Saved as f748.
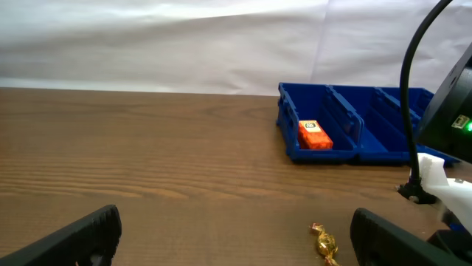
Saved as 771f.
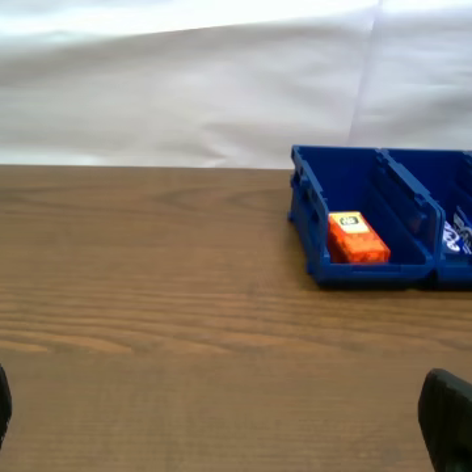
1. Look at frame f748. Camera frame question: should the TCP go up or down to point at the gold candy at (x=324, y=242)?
Needs to go down.
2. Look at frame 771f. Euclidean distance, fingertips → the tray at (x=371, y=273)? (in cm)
That's about 30.3 cm.
